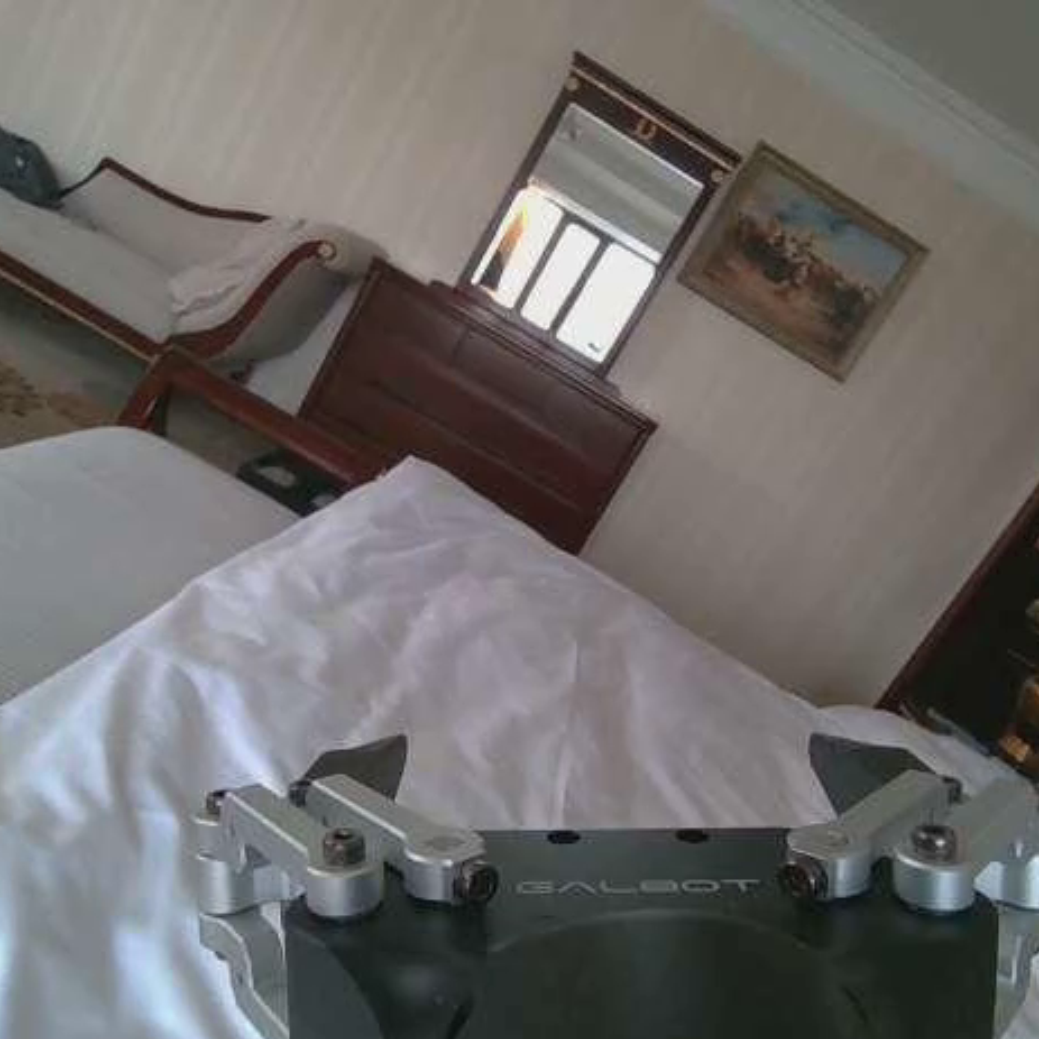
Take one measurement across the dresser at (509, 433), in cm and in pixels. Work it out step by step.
True size ≈ 112.4 cm
Opposite edges: (341, 332), (612, 496)
Apparent size = sqrt((612 - 341)^2 + (496 - 332)^2) = 317 px
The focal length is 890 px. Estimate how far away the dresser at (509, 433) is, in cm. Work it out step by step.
Depth = focal length * true size / apparent size = 890 * 112.4 / 317 = 315.6 cm
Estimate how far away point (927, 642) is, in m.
3.755
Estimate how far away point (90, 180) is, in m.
3.301
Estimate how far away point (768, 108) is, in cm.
334.3
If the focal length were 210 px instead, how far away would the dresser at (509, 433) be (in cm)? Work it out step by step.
Depth = focal length * true size / apparent size = 210 * 112.4 / 317 = 74.5 cm
